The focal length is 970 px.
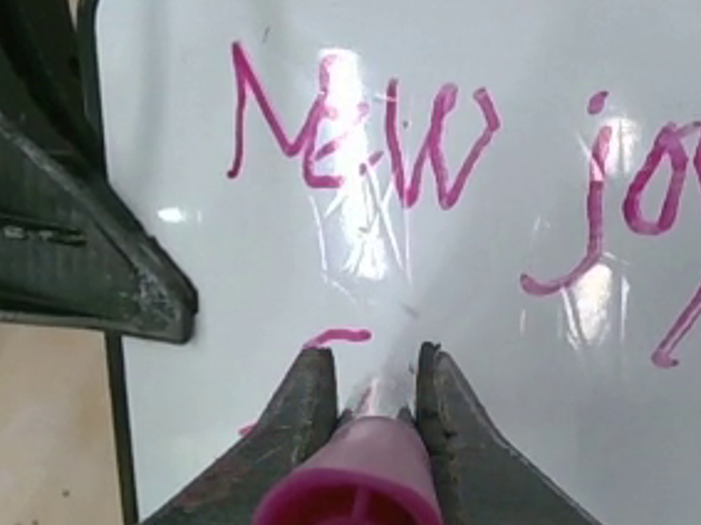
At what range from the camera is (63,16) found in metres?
0.28

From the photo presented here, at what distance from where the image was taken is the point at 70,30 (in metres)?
0.28

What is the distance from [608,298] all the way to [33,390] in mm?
267

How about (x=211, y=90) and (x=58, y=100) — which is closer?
(x=211, y=90)

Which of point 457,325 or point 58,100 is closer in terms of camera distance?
point 457,325

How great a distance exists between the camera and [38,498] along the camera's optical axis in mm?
369

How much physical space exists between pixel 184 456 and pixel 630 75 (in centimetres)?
15.6

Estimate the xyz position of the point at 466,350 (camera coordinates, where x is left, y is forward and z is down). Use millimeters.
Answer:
(-26, 212, 19)

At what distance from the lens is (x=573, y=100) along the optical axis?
186mm

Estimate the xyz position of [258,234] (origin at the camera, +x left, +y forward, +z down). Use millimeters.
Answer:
(22, 234, -7)

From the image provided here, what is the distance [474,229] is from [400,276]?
0.072 feet

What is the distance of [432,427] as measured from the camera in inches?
4.34

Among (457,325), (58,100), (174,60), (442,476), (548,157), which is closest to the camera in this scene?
(442,476)

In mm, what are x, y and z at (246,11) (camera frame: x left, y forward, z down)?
(23, 220, -57)

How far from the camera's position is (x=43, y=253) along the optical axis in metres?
0.25

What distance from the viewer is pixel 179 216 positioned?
24.5cm

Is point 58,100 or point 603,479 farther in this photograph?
point 58,100

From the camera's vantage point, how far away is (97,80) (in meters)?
0.25

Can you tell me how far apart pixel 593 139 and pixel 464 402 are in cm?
8.6

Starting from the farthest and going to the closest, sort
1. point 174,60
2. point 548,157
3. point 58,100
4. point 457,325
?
point 58,100 → point 174,60 → point 457,325 → point 548,157

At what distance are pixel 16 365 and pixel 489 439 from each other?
0.33 m

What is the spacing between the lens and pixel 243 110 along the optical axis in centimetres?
22.7
